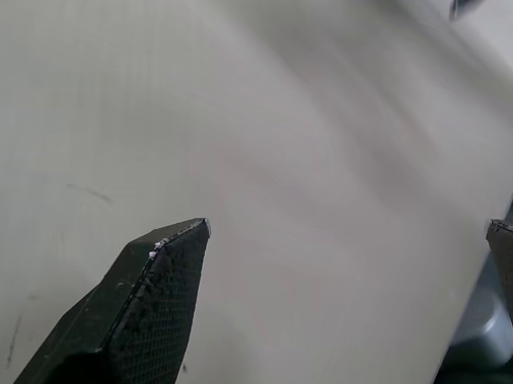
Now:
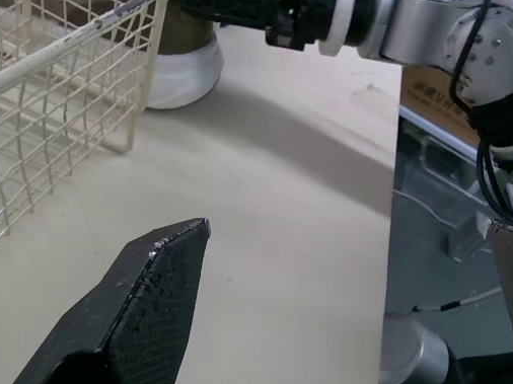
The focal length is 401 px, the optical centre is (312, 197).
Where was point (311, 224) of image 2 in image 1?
[454, 127]
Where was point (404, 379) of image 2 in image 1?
[465, 338]
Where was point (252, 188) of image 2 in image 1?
[412, 72]
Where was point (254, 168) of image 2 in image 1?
[417, 59]
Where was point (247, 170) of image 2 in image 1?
[411, 57]
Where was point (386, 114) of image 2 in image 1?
out of view
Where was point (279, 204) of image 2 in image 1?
[430, 96]
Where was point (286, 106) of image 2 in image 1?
[457, 32]
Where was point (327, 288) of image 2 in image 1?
[454, 180]
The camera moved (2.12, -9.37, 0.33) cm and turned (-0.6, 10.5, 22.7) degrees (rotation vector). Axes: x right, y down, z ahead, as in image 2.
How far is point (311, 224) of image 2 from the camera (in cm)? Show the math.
Match in image 1: (454, 127)
Lens distortion: small
Without the rotation = (454, 127) rotated by (0.6, -10.5, -22.7) degrees = (341, 92)
Shift in y = 92 - 224 = -132 px
Pixels from centre = 92 - 197 = -105 px
Depth = (focal length × move down - pixels from centre × move ahead) / shift = (401 × (-9.37) - (-105) × 0.33) / (-132) = (-3757.37 - (-34.65)) / (-132) = -3722.72 / (-132) = 28.2 cm
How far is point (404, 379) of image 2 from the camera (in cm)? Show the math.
Match in image 1: (465, 338)
Lens distortion: small
Without the rotation = (465, 338) rotated by (0.6, -10.5, -22.7) degrees = (425, 273)
Shift in y = 273 - 379 = -106 px
Pixels from centre = 273 - 197 = 76 px
Depth = (focal length × move down - pixels from centre × move ahead) / shift = (401 × (-9.37) - 76 × 0.33) / (-106) = (-3757.37 - 25.08) / (-106) = -3782.45 / (-106) = 35.7 cm
